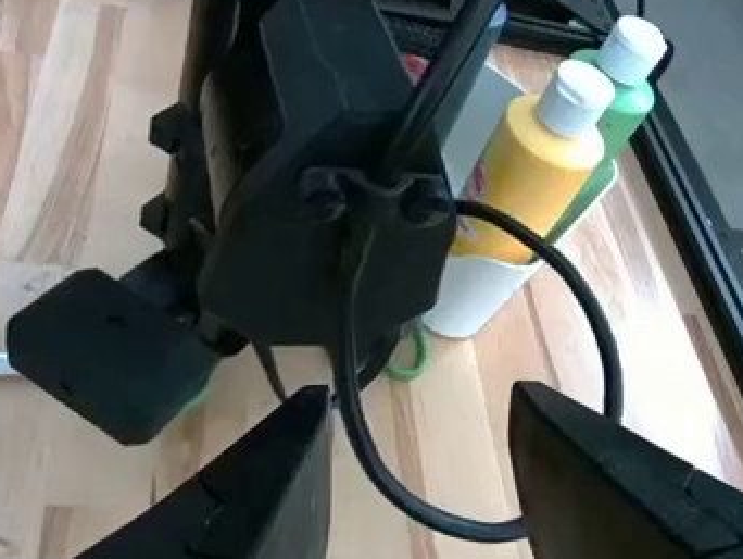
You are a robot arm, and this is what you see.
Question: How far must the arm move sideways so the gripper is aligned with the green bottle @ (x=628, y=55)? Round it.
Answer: It comes to 12 cm right.

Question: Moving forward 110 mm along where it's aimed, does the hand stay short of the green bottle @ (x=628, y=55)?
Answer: yes

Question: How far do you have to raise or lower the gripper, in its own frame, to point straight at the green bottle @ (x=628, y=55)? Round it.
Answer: You'd move 5 cm up.

